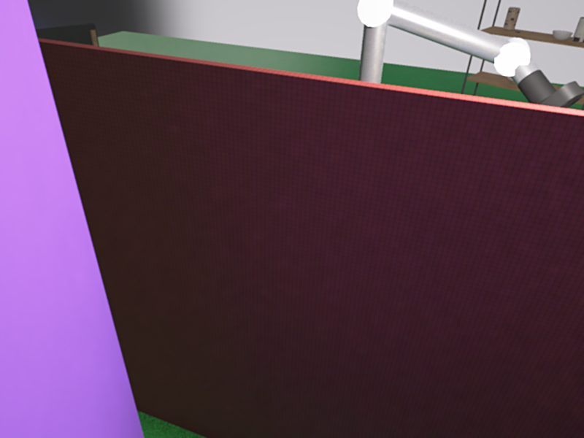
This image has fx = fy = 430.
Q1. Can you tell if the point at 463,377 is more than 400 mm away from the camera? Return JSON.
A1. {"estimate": true}

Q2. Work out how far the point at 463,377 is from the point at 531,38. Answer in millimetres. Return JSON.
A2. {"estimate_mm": 2291}

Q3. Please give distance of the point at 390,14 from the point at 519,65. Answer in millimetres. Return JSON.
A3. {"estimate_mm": 342}

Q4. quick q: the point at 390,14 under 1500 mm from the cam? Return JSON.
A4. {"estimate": true}

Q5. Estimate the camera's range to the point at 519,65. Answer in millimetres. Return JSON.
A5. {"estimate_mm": 1053}

